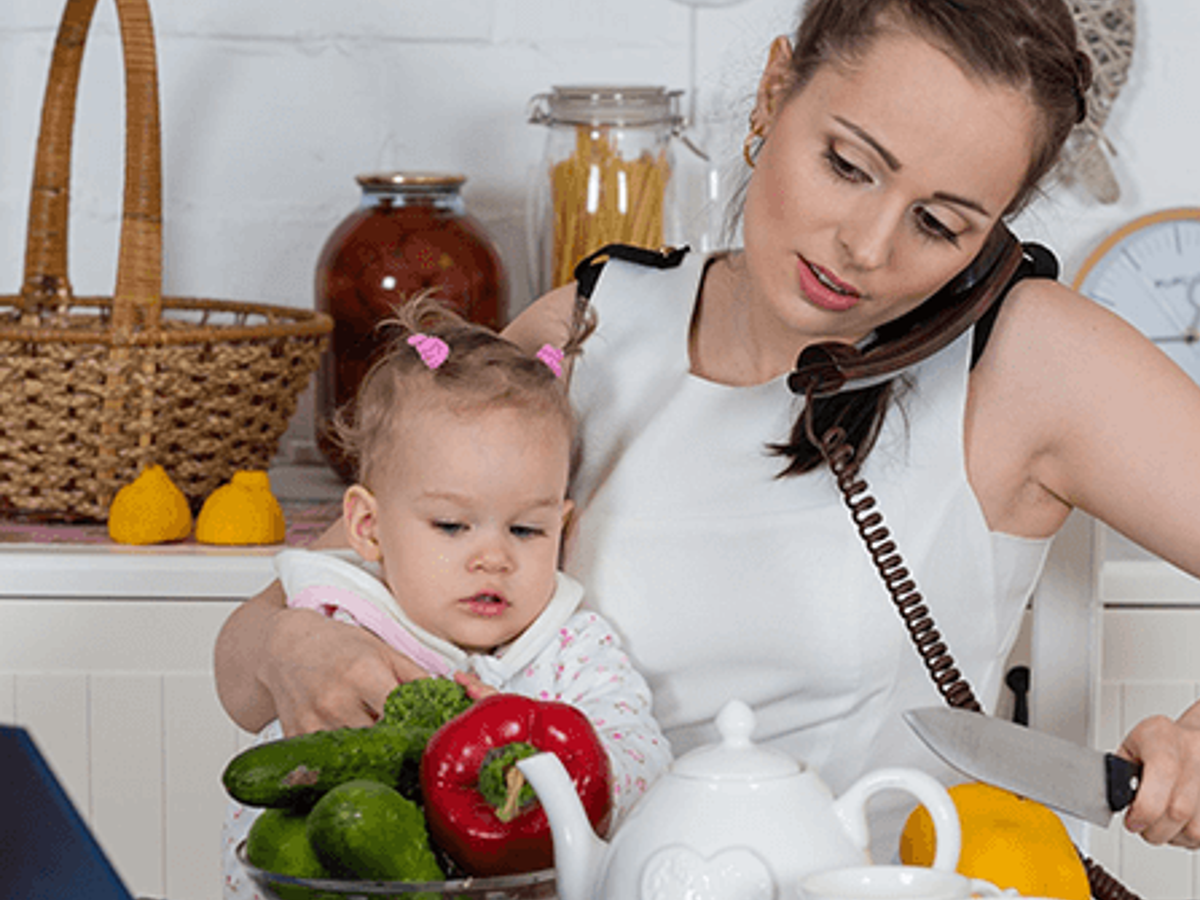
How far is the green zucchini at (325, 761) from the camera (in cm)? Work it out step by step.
Edge pixels: (222, 783), (421, 757)
True span ~ 10.8 cm
Span in the image = sqrt((421 - 222)**2 + (783 - 757)**2) = 201 px
Focal length ~ 3200 px
Distance from the camera = focal length * true span / span in the image = 3200 * 10.8 / 201 = 171.9 cm
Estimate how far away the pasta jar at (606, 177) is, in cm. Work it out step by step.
Edge pixels: (559, 85), (559, 287)
True span ~ 19.8 cm
Span in the image = 287 - 85 = 202 px
Distance from the camera = focal length * true span / span in the image = 3200 * 19.8 / 202 = 313.7 cm
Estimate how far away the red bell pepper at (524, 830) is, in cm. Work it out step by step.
Edge pixels: (419, 785), (611, 785)
True span ~ 10.2 cm
Span in the image = 611 - 419 = 192 px
Distance from the camera = focal length * true span / span in the image = 3200 * 10.2 / 192 = 170.0 cm
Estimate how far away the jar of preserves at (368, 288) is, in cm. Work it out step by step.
Edge pixels: (461, 176), (343, 479)
True span ~ 32.3 cm
Span in the image = sqrt((461 - 343)**2 + (479 - 176)**2) = 325 px
Distance from the camera = focal length * true span / span in the image = 3200 * 32.3 / 325 = 318.0 cm
